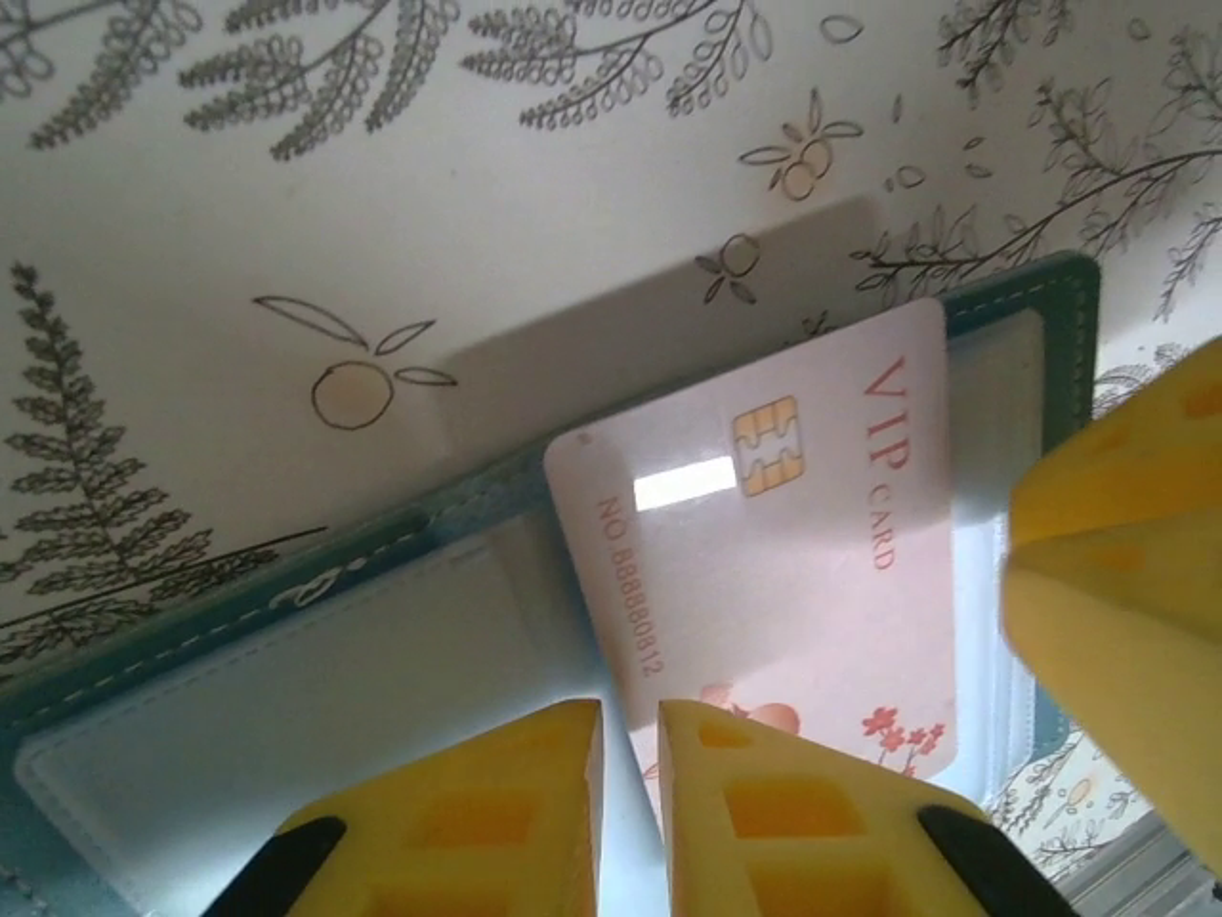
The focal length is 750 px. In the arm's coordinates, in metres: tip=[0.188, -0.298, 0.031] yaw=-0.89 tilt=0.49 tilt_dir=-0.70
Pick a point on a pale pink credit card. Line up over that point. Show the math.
Pale pink credit card: at (757, 516)
Spot straight below the gripper: (620, 718)
Offset right in the image ≈ 0.018 m
Offset up in the image ≈ 0.025 m
Image right, in the arm's axes = (cos(yaw), sin(yaw)) = (cos(-0.89), sin(-0.89)) = (0.629, -0.777)
Image up, in the arm's axes = (-sin(yaw), cos(yaw)) = (0.777, 0.629)
Move = offset right · image right + offset up · image up = 0.018 · (0.629, -0.777) + 0.025 · (0.777, 0.629) = (0.031, 0.002) m
Goal = tip + move = (0.188, -0.298) + (0.031, 0.002) = (0.219, -0.296) m
Length of the move = √(0.031² + 0.002²) = 0.031 m
Lined up before moving (within 0.02 m)? 0.031 ≥ 0.02, so no
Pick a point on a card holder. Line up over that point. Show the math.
Card holder: at (83, 726)
Spot straight below the gripper: (620, 718)
Offset right in the image ≈ -0.058 m
Offset up in the image ≈ 0.013 m
Image right, in the arm's axes = (cos(yaw), sin(yaw)) = (cos(-0.89), sin(-0.89)) = (0.629, -0.777)
Image up, in the arm's axes = (-sin(yaw), cos(yaw)) = (0.777, 0.629)
Move = offset right · image right + offset up · image up = -0.058 · (0.629, -0.777) + 0.013 · (0.777, 0.629) = (-0.026, 0.053) m
Goal = tip + move = (0.188, -0.298) + (-0.026, 0.053) = (0.162, -0.245) m
Length of the move = √((-0.026)² + 0.053²) = 0.059 m
Lined up before moving (within 0.02 m)? 0.059 ≥ 0.02, so no
